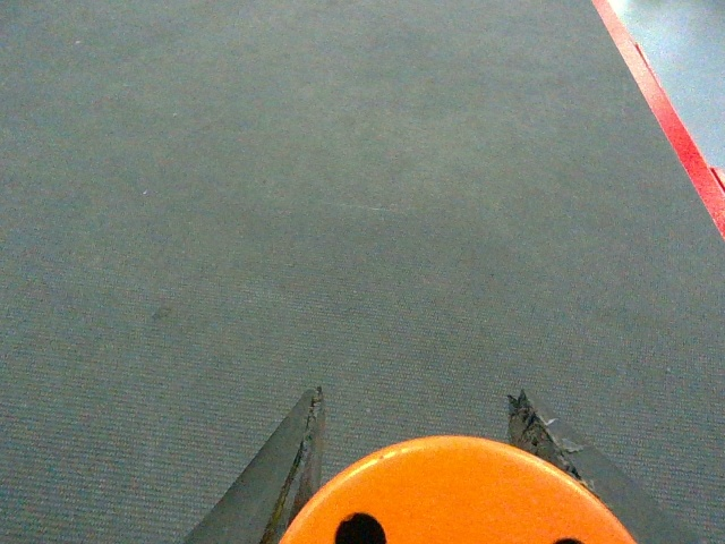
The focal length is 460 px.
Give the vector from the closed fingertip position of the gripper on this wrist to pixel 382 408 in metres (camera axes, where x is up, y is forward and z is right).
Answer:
(-0.044, 0.141, -0.002)

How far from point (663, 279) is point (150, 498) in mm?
342

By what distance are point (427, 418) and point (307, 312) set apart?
0.094 meters

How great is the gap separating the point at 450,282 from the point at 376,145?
15.9 centimetres

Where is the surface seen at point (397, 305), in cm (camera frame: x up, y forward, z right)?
(-1.3, 28.4, 1.8)

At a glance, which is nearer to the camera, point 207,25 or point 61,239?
point 61,239

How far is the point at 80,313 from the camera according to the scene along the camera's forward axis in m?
0.266

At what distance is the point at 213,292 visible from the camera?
28.1 cm

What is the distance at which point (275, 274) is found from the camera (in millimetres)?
292

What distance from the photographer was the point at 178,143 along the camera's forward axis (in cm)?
37.6

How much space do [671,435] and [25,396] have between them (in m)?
0.342

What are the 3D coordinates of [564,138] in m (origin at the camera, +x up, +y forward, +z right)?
(0.138, 0.428, 0.186)

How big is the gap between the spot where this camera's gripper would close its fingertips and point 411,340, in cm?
16.9

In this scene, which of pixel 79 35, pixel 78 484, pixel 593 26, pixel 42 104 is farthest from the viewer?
pixel 593 26

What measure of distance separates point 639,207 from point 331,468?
1.046 feet

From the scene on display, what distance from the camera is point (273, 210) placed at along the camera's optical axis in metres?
0.330

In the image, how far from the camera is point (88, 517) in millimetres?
203

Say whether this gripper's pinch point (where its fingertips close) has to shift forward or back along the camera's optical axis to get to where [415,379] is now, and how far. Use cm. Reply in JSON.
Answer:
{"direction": "forward", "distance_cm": 15.3}

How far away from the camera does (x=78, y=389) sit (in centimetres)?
23.8

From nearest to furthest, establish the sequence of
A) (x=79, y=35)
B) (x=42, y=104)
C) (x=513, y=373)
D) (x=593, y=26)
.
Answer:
(x=513, y=373) < (x=42, y=104) < (x=79, y=35) < (x=593, y=26)

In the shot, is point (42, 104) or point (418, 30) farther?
point (418, 30)

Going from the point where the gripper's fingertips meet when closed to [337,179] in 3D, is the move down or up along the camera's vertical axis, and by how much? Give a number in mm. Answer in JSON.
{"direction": "up", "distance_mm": 105}

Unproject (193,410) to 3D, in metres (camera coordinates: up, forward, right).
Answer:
(-0.066, 0.235, -0.091)

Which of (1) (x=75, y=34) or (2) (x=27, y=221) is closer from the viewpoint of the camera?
(2) (x=27, y=221)

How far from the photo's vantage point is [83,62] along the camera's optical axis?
0.449 metres

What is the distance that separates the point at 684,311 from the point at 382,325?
20.4 centimetres

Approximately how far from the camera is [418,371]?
257 millimetres
